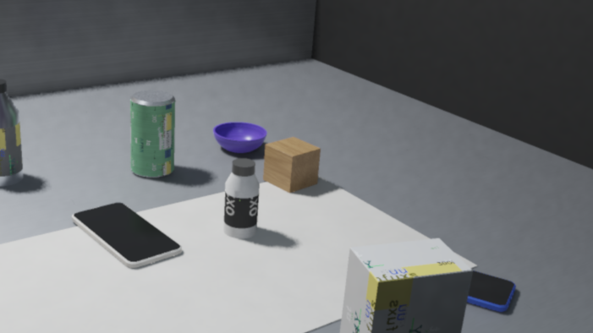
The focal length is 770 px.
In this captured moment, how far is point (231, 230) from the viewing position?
101.3 cm

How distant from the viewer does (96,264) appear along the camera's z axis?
0.926 meters

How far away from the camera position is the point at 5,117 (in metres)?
1.075

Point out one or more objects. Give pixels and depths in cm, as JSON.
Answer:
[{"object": "can", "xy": [152, 133], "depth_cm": 114.2}, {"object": "bowl", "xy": [239, 133], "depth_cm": 134.2}, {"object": "bottle", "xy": [241, 200], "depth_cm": 99.3}, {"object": "cube", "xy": [291, 164], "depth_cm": 114.1}]

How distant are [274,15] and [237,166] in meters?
0.882

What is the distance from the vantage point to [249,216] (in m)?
1.006

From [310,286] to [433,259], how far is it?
271mm

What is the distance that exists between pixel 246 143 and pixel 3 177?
1.238 feet

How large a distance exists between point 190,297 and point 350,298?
0.827ft

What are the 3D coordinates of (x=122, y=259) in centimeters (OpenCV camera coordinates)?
(-21.0, 11.2, 93.1)

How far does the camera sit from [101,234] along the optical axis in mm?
979

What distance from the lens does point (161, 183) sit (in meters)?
1.159

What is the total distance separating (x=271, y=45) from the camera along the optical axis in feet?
5.970

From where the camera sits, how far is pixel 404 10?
163.6cm

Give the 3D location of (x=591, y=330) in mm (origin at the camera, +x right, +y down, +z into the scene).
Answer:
(337, 187, 881)
